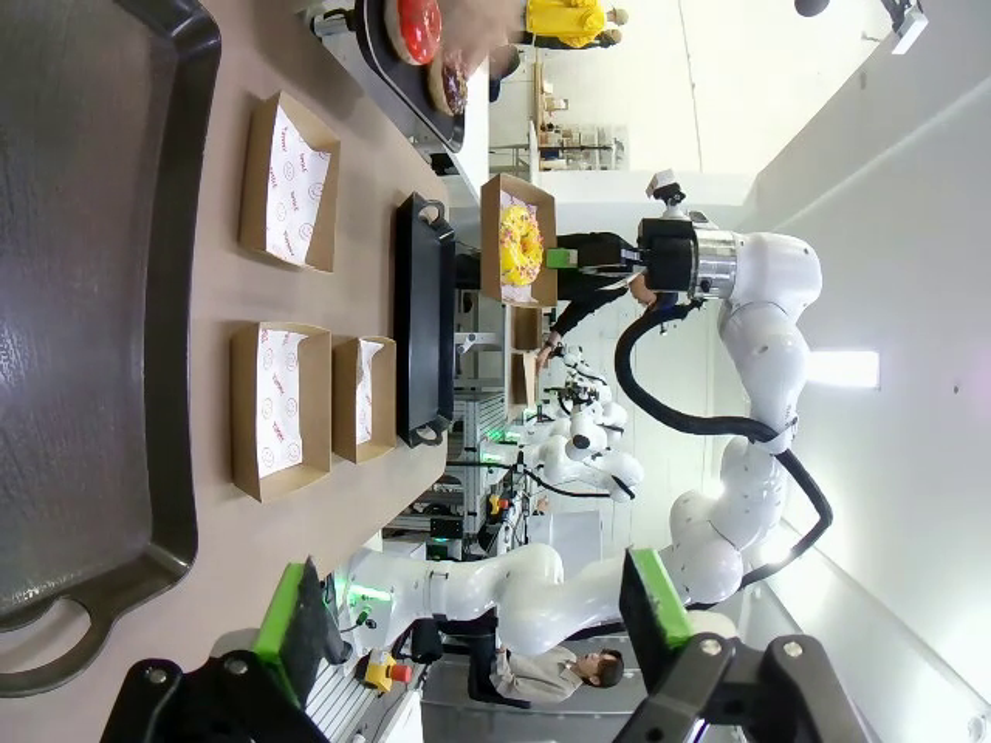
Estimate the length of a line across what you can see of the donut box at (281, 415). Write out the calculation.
True size ≈ 15.5 cm
Edge pixels: (281, 322), (281, 496)
Apparent size = 496 − 322 = 174 px
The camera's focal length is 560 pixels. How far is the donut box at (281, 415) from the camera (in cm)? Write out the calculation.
Depth = focal length × true size / apparent size = 560 × 15.5 / 174 = 49.9 cm
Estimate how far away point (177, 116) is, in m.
0.314
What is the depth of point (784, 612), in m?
3.071
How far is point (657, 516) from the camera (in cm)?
450.4
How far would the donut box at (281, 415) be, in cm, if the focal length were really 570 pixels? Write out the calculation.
Depth = focal length × true size / apparent size = 570 × 15.5 / 174 = 50.8 cm
